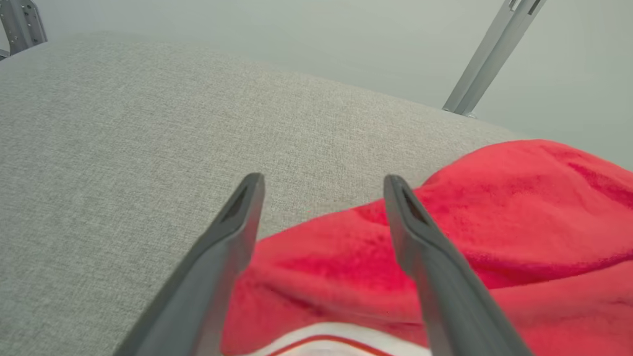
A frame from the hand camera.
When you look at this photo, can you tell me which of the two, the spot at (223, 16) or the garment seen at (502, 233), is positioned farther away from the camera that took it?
The spot at (223, 16)
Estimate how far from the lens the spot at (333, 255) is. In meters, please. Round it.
0.16 m
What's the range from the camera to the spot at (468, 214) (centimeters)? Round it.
20 cm
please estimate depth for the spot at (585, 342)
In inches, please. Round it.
7 in
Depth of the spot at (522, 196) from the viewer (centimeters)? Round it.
21 cm
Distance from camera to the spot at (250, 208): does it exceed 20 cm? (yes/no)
No
